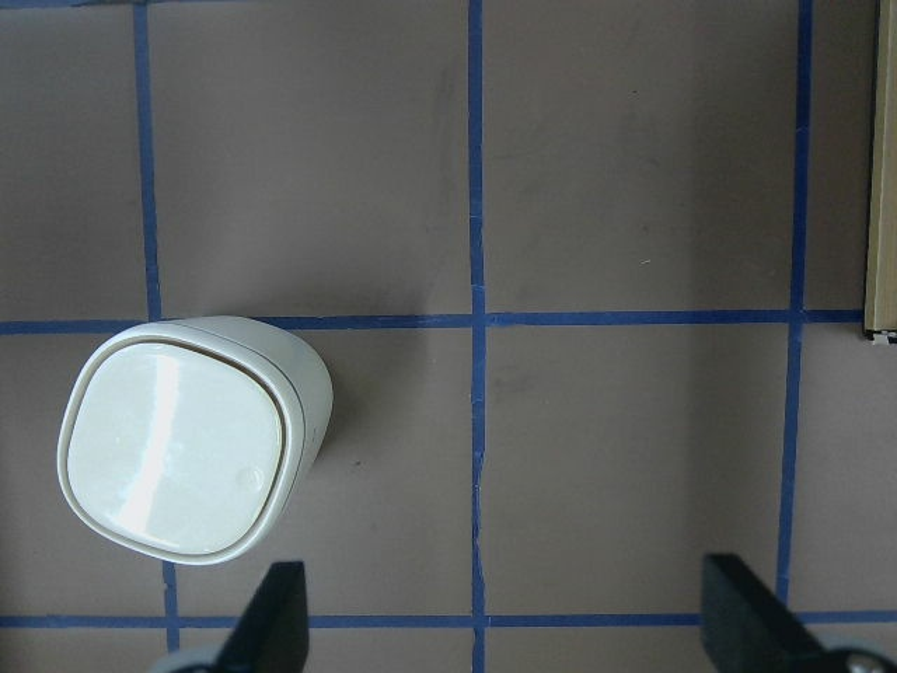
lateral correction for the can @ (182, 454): left
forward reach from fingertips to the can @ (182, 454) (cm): 19.9
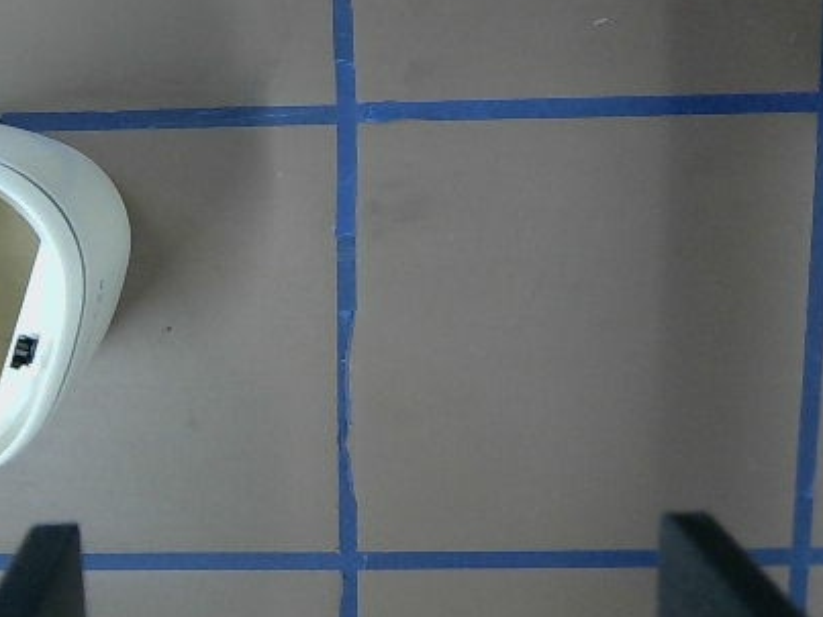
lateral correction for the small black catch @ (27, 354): left
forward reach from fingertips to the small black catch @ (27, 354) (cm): 19.4
